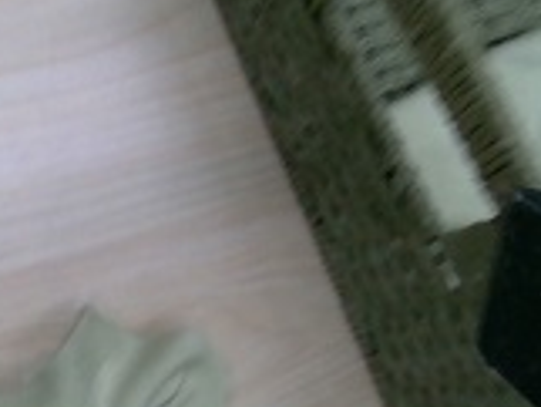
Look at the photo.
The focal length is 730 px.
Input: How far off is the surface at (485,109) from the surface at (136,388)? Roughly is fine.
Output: 0.15 meters
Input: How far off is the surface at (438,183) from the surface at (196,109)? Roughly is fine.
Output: 0.09 meters
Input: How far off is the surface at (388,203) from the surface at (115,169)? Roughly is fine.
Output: 0.10 meters
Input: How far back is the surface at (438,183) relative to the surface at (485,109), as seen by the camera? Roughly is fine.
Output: 0.10 meters
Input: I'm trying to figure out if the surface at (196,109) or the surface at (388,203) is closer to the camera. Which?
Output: the surface at (388,203)
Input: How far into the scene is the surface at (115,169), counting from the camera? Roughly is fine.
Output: 0.28 meters
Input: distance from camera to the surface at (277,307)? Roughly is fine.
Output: 0.28 meters
